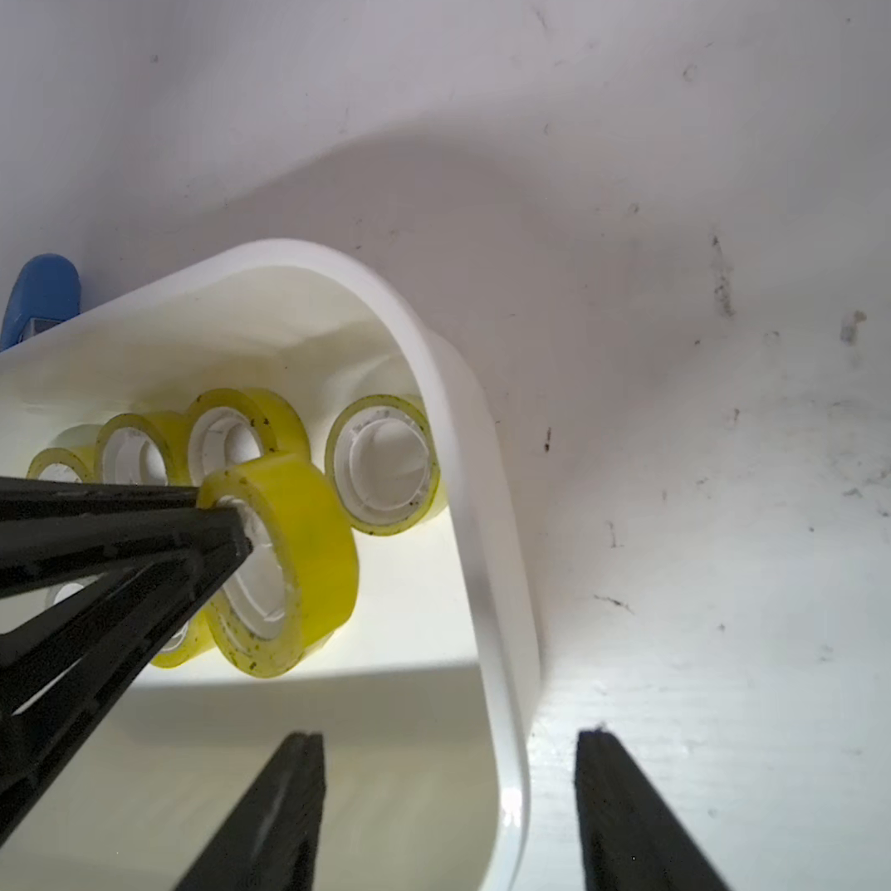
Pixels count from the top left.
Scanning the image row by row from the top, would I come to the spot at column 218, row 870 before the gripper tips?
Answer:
No.
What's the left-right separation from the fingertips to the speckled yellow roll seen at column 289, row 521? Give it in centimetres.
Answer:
Left by 4.9 centimeters.
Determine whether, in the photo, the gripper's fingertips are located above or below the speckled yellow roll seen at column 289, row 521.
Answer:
Below.
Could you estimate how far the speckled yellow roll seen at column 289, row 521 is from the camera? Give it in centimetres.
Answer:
Around 17.6 centimeters.
